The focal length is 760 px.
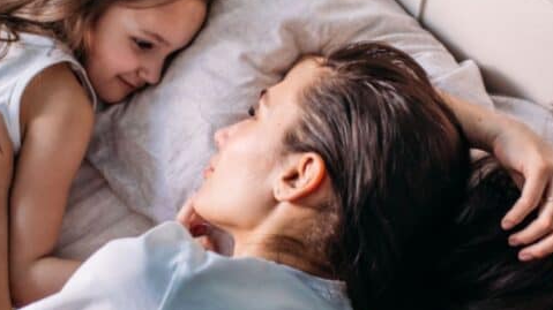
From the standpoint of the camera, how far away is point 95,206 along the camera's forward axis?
1.01 metres

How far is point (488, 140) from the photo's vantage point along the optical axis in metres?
0.81

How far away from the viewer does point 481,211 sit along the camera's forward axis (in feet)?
2.51

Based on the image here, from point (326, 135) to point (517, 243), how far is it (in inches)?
8.1

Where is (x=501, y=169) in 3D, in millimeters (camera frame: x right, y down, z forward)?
(223, 16, 785)

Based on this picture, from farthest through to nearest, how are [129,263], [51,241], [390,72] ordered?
[51,241], [390,72], [129,263]

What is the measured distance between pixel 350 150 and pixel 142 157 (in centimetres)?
35

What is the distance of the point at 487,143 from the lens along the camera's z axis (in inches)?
31.8

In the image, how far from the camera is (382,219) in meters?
0.72

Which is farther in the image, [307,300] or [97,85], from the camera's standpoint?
[97,85]

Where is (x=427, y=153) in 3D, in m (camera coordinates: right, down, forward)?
(0.14, 0.00, 0.74)

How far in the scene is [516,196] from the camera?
2.54 ft

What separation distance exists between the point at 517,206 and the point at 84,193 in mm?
570

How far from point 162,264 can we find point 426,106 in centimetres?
30

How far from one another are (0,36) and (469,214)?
2.08ft

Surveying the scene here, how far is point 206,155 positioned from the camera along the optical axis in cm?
92

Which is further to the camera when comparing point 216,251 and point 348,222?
point 216,251

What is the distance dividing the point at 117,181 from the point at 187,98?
0.16 m

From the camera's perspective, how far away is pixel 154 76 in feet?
3.30

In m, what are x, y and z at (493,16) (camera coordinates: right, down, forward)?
(0.25, -0.16, 0.91)

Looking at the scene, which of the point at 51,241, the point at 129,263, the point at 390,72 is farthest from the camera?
the point at 51,241

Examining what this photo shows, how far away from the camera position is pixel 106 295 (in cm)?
63

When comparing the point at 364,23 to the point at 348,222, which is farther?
the point at 364,23
